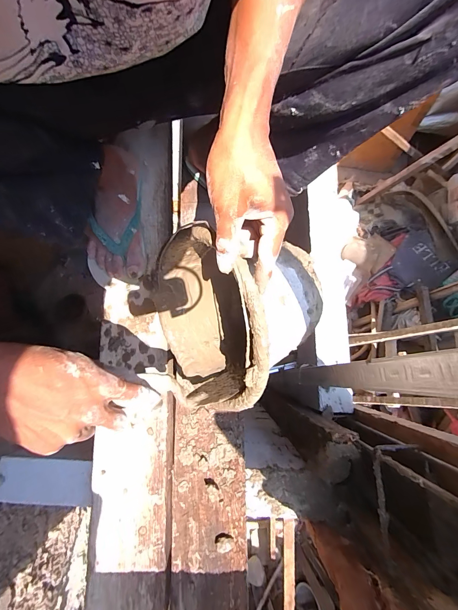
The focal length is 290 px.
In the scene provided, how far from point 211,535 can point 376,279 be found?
2160mm

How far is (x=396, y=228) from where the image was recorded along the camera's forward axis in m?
2.257

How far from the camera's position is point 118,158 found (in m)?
0.503

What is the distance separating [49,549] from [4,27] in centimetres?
144.2

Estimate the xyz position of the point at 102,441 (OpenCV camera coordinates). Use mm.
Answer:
(-210, 226, 485)

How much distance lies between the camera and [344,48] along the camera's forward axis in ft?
0.898

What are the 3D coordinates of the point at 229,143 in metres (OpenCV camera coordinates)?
(0.000, -0.136, 0.247)

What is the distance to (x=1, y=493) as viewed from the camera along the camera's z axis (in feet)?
1.693

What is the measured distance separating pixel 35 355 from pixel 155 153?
1.580 feet

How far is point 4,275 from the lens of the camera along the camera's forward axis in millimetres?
2138

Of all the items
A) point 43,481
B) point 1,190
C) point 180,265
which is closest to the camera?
point 1,190

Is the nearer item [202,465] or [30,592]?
[202,465]

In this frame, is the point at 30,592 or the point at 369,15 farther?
the point at 30,592

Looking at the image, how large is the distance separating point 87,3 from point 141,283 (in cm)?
38.3

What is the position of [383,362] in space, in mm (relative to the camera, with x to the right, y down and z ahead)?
(163, 61, 310)

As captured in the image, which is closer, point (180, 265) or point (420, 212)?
point (180, 265)

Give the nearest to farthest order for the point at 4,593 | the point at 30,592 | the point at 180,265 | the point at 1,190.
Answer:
the point at 1,190, the point at 180,265, the point at 4,593, the point at 30,592

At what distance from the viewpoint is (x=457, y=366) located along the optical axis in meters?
0.208

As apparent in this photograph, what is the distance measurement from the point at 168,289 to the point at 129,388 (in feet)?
0.648

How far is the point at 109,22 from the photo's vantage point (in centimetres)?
21.4

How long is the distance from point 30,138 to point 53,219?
0.343 ft

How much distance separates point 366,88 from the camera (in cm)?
30.1

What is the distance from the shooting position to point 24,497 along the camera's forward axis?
1.678 feet
